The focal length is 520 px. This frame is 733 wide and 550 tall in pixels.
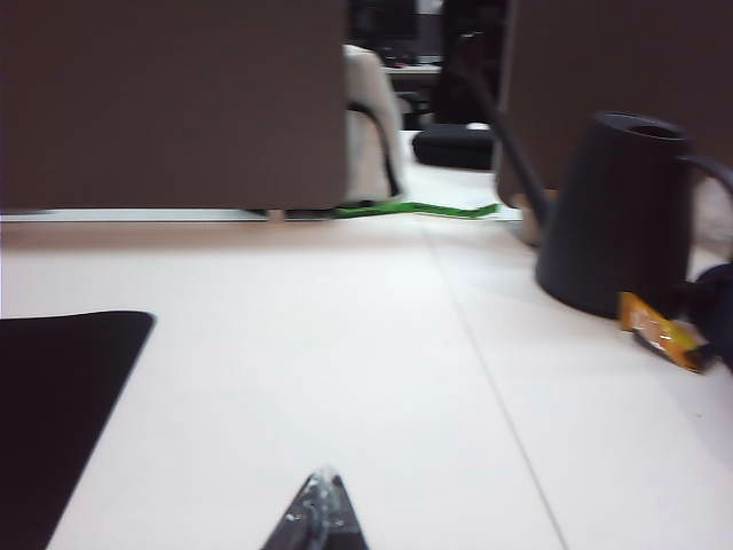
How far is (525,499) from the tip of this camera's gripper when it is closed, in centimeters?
24.6

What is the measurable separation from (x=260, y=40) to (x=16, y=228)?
395 mm

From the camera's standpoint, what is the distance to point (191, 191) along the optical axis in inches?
27.09

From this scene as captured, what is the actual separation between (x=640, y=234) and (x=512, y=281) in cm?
13.9

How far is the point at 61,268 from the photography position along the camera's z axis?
56.7cm

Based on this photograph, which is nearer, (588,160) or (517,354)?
(517,354)

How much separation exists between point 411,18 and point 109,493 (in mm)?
3821

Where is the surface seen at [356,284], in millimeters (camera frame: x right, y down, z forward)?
(-17, 12, 548)

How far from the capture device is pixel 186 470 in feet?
1.04

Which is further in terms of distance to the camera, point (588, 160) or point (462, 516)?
point (588, 160)

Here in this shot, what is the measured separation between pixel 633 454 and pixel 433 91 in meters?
3.31

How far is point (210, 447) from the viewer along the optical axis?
334mm

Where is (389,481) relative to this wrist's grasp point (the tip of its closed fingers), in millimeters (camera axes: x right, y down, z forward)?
(19, 87, 215)

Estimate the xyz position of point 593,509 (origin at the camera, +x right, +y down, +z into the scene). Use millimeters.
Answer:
(125, 134, 297)

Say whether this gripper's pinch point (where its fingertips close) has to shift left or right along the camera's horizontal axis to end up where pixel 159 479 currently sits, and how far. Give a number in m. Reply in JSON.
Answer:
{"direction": "left", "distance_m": 0.117}

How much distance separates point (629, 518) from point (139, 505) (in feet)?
0.90

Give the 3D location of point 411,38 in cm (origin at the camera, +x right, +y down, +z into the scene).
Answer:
(26.9, -163.8, 364.5)

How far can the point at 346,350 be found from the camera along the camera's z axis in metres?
0.44

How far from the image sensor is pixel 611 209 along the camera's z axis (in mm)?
473

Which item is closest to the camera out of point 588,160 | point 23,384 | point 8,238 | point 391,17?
point 23,384

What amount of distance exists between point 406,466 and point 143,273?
1.242 ft

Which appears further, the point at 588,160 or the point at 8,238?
the point at 8,238

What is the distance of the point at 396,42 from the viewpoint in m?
3.66

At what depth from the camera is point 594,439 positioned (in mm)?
347

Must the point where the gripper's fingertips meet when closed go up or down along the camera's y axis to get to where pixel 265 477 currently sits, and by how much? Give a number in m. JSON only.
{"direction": "down", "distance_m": 0.085}

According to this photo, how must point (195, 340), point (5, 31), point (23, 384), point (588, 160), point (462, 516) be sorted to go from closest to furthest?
point (462, 516), point (23, 384), point (195, 340), point (588, 160), point (5, 31)

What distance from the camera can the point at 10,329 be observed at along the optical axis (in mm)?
448
